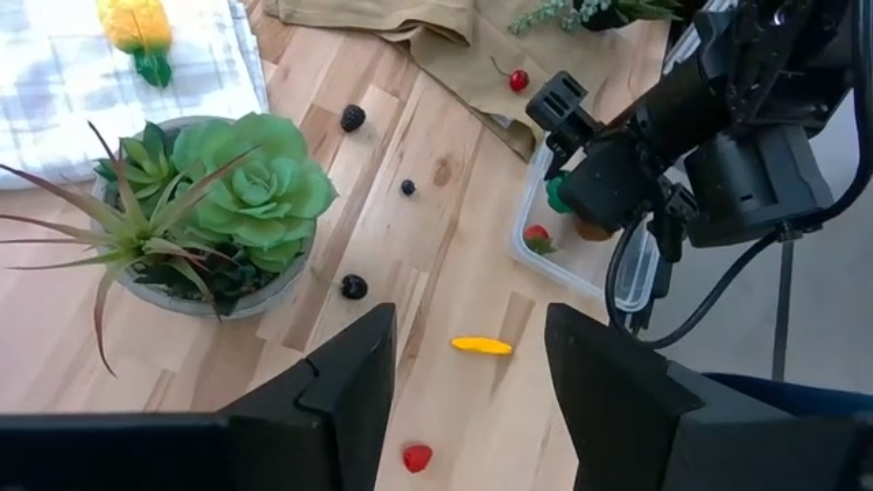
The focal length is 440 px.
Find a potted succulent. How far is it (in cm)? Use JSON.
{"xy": [205, 205], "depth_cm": 24.7}
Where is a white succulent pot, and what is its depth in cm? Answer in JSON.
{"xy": [255, 302], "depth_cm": 28.2}
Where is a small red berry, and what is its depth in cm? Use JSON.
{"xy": [416, 454], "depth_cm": 40.6}
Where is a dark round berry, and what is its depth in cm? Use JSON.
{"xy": [352, 117], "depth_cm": 43.8}
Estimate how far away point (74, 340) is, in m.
0.34
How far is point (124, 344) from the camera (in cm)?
35.5
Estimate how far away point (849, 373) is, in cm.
197.3
